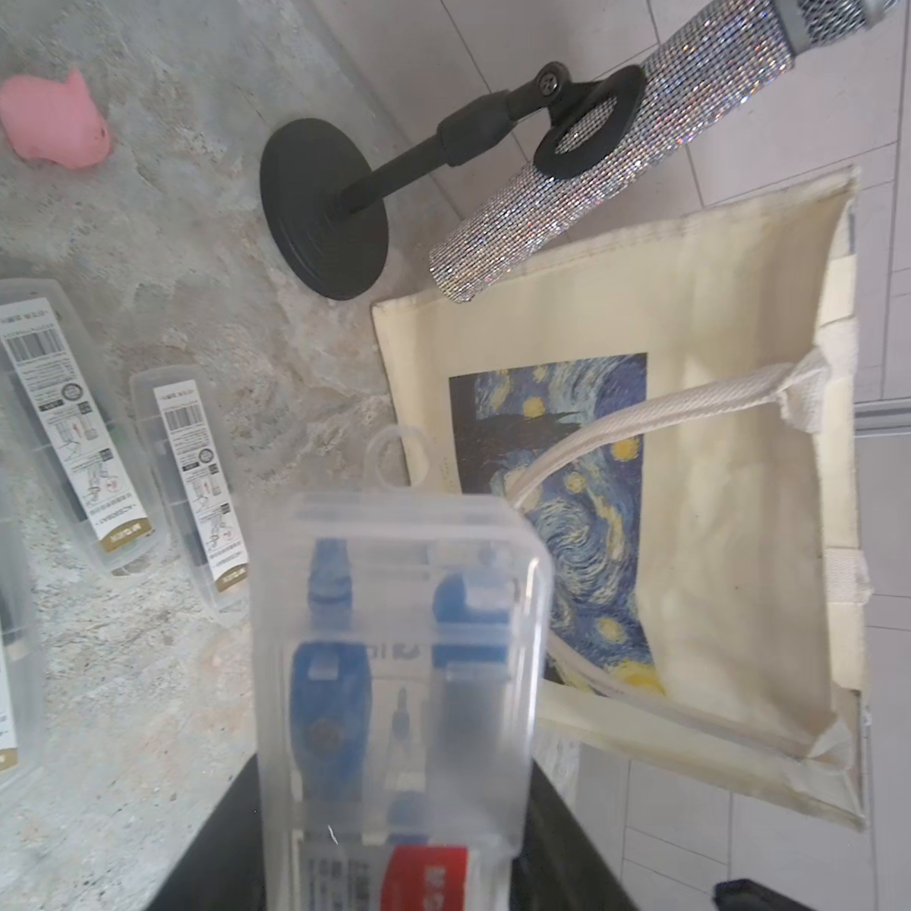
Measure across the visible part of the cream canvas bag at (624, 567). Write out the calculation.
Actual size ≈ 33.6 cm
Endpoints: (614, 231), (631, 756)
Size in the image = √((631 - 614)² + (756 - 231)²) = 525 px
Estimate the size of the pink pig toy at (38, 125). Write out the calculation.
Actual size ≈ 3.9 cm
Endpoints: (8, 138), (94, 104)
Size in the image = √((94 - 8)² + (138 - 104)²) = 92 px
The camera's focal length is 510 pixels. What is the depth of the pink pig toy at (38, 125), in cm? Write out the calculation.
Distance from the camera = focal length × actual size / size in the image = 510 × 3.9 / 92 = 21.6 cm
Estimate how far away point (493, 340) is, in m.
0.348
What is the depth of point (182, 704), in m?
0.282
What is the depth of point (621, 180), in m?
0.249
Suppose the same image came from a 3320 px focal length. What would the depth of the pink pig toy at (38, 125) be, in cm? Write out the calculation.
Distance from the camera = focal length × actual size / size in the image = 3320 × 3.9 / 92 = 140.7 cm
